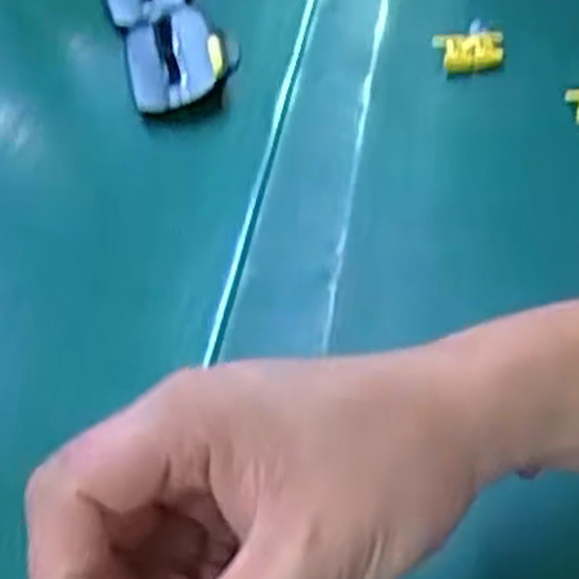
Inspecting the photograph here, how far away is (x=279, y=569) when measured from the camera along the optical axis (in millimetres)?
265

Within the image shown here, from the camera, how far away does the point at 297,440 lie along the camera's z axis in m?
0.278

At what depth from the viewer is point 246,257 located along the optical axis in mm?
530

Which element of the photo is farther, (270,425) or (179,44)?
(179,44)

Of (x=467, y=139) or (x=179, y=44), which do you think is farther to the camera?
(x=179, y=44)

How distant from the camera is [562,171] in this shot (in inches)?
22.60

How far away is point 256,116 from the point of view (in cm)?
68.1

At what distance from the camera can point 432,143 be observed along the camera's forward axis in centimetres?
58.1

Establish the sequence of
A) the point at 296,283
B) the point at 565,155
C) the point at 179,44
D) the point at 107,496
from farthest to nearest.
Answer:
1. the point at 179,44
2. the point at 565,155
3. the point at 296,283
4. the point at 107,496

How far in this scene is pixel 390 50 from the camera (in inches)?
25.08

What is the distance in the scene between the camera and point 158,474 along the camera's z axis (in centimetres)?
27.2

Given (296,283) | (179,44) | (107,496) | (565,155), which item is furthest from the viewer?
(179,44)

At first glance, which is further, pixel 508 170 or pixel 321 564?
pixel 508 170

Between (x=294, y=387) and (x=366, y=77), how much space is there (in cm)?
38.5

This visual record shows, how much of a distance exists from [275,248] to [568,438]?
0.234 meters

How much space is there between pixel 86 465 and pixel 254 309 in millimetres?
236

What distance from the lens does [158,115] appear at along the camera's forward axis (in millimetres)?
623

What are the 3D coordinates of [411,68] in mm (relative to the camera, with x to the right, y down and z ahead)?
(75, -135, 615)

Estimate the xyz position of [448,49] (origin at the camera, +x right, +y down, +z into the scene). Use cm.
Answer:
(9.7, -14.7, 61.0)

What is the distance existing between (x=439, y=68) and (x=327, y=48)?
74 mm

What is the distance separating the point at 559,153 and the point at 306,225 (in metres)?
0.156

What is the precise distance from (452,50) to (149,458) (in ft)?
1.357

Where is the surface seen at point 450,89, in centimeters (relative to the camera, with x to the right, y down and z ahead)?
(9.5, -11.8, 59.0)
